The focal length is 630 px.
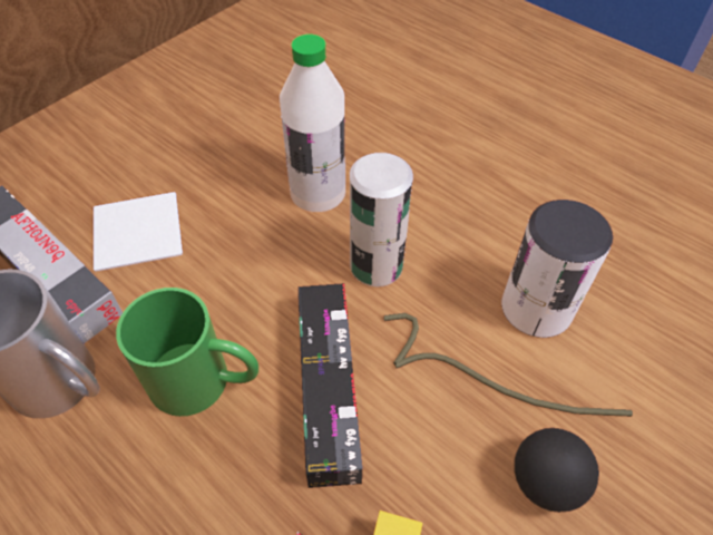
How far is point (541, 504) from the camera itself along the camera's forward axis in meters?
0.47

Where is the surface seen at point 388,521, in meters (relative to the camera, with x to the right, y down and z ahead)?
(0.023, 0.184, 0.457)

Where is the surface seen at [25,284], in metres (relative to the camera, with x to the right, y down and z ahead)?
(-0.268, 0.014, 0.502)

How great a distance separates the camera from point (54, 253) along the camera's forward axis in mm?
593

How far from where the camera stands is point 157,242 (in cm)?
64.8

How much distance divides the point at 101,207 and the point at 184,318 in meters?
0.22

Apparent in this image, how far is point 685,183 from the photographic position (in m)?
0.71

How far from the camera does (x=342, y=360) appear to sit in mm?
531

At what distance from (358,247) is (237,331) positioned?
0.452 feet

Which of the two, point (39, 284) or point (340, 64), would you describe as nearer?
point (39, 284)

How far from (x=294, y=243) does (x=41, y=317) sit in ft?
0.86

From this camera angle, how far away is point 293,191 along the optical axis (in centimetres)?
67.0

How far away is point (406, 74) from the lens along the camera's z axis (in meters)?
0.82

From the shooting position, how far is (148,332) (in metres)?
0.53

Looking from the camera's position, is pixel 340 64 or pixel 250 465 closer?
pixel 250 465

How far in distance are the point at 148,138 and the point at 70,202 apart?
122 millimetres

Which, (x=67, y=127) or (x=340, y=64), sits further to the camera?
(x=340, y=64)
